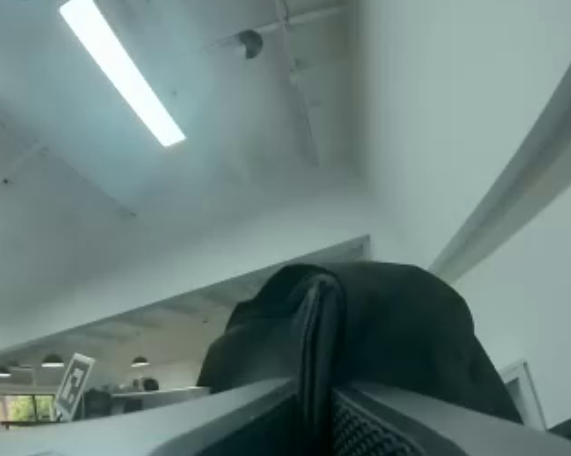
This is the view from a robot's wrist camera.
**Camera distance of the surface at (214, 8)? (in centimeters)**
approximately 154.4 centimeters

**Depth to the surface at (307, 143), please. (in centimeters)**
approximately 284.7 centimeters

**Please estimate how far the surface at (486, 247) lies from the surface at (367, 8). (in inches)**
approximately 59.1 inches

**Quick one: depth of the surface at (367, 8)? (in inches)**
approximately 52.3 inches

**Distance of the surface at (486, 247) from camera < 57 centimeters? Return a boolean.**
false

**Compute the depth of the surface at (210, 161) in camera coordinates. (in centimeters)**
approximately 279.8 centimeters

